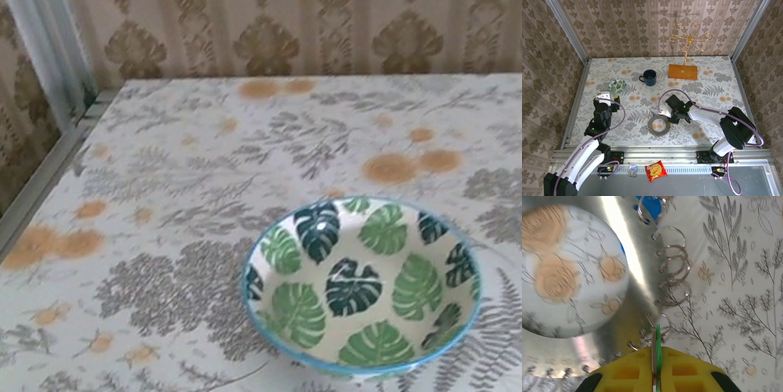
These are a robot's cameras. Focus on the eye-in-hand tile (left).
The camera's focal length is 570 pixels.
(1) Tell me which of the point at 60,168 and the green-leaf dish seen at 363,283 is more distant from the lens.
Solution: point at 60,168
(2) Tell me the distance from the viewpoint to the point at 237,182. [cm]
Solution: 45.8
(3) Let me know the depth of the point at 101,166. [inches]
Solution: 19.7
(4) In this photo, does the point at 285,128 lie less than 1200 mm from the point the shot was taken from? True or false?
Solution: true
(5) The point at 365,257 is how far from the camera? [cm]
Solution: 34.5
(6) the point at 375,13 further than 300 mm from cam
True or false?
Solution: true
